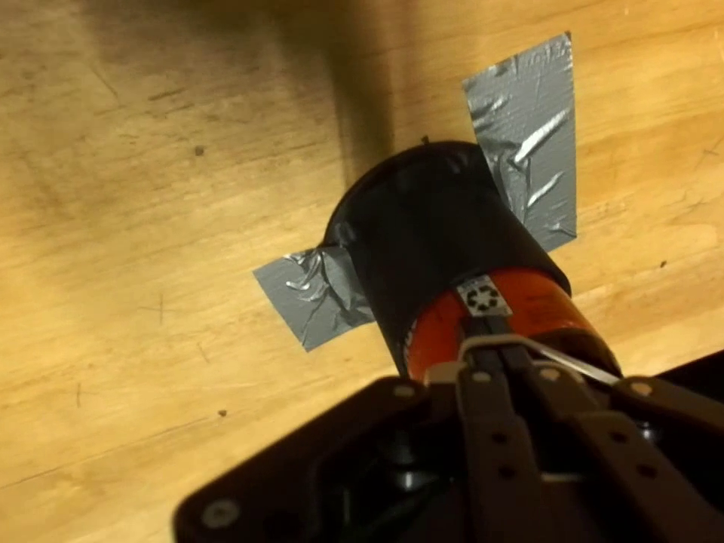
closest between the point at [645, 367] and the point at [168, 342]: point at [168, 342]
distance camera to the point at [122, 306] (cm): 25.0
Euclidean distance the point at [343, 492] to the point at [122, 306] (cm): 18.2
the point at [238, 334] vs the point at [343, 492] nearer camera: point at [343, 492]
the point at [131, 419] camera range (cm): 30.3
